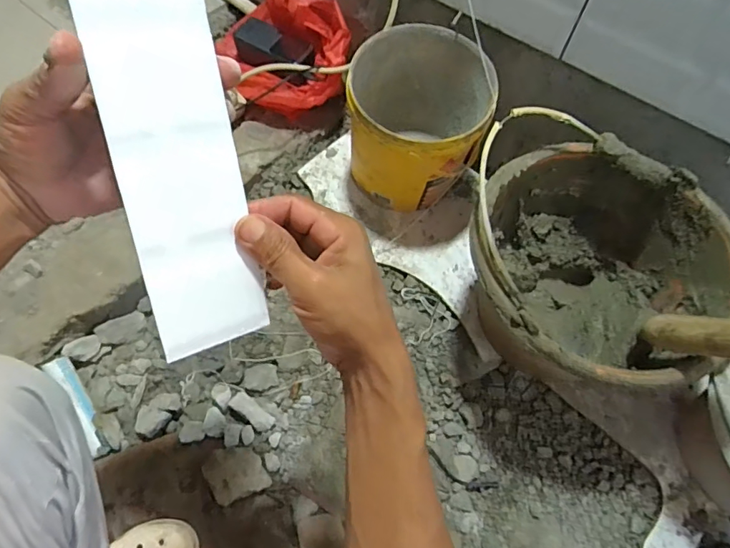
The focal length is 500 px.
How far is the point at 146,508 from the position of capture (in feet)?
1.963

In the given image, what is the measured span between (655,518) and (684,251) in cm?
32.0

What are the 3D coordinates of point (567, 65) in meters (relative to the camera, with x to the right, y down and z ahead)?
(0.246, -0.255, 0.622)

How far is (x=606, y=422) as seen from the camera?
2.169 ft

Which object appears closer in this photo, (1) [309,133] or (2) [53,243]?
(2) [53,243]

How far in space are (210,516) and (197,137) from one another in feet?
1.639

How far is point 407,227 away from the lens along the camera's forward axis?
0.767 m

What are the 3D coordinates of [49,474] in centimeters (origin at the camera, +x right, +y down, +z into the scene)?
(-17.9, 11.3, 27.6)

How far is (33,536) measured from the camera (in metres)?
0.269

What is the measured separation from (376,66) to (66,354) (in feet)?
1.872

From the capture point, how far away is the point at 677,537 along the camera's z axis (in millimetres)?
601

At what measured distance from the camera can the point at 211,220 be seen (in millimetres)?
300

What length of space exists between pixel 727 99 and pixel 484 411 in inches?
17.93

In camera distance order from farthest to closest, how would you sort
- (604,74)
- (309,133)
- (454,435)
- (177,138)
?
(309,133) > (454,435) > (604,74) > (177,138)

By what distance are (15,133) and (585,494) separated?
68.9 centimetres

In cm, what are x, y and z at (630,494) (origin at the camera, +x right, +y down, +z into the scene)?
(32.4, 27.0, 62.9)

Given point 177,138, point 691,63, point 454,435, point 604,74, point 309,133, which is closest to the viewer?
point 177,138

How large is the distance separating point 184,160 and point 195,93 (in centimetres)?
3.8

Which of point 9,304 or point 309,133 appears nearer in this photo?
point 9,304

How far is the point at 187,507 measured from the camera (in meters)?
0.605

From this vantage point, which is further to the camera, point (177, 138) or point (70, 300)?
point (70, 300)

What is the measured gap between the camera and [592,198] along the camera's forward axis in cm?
64.7

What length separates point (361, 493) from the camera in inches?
12.57
